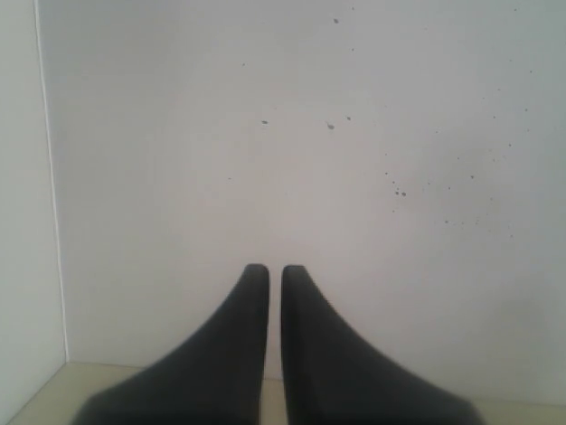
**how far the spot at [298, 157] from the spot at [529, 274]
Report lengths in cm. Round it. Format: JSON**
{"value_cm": 35}

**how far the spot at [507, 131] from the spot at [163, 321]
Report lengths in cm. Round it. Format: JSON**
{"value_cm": 57}

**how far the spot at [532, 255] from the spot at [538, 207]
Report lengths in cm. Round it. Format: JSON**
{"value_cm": 7}

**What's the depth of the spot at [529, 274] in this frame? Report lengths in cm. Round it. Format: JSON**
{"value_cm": 62}

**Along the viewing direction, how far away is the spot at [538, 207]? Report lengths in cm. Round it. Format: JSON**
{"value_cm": 59}

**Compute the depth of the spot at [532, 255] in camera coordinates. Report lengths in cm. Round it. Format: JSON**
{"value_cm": 61}

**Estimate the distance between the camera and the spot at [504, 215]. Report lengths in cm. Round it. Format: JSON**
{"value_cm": 60}

